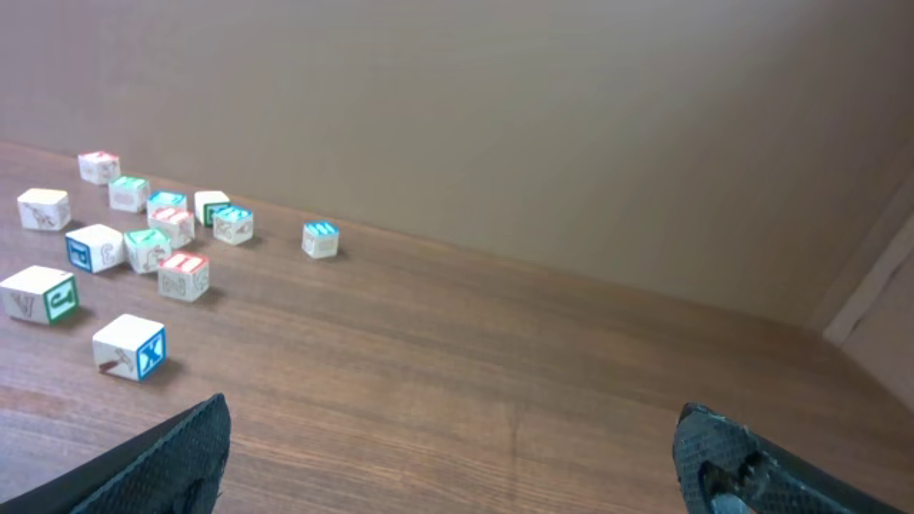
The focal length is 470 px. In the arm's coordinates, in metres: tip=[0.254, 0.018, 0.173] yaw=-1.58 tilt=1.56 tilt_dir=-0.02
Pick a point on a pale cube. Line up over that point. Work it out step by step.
Pale cube: at (129, 343)
Where the gripper would land: below the image
Gap right in the image ≈ -0.183 m
Gap up in the image ≈ 0.177 m
Image right, in the arm's axes = (cos(yaw), sin(yaw)) = (cos(-1.58), sin(-1.58)) = (-0.009, -1.000)
Image up, in the arm's axes = (-sin(yaw), cos(yaw)) = (1.000, -0.009)
Move = gap right * image right + gap up * image up = -0.183 * (-0.009, -1.000) + 0.177 * (1.000, -0.009) = (0.179, 0.181) m
Goal = tip + move = (0.254, 0.018) + (0.179, 0.181) = (0.433, 0.199) m
Distance to move = sqrt(0.179^2 + 0.181^2) = 0.255 m
Lined up to begin with (within 0.02 m)? 0.255 >= 0.02, so no
